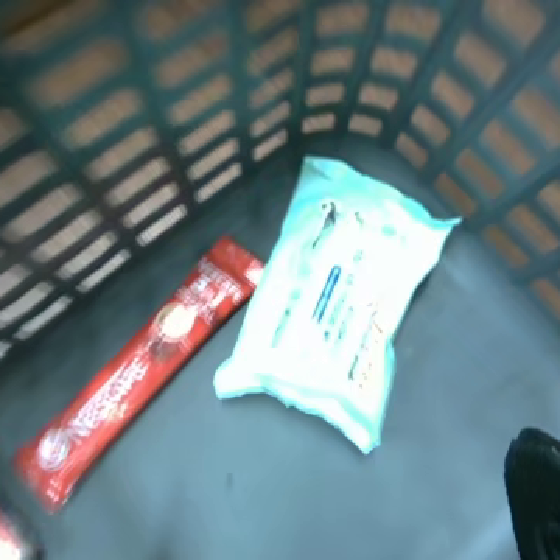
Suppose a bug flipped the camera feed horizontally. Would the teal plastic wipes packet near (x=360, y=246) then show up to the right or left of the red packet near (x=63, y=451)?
left
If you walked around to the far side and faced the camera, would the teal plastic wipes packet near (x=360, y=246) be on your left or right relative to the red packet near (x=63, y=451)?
left
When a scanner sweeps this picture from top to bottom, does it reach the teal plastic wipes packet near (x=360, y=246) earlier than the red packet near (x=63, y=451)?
yes
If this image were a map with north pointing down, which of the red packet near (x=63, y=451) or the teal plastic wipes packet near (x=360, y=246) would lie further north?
the red packet
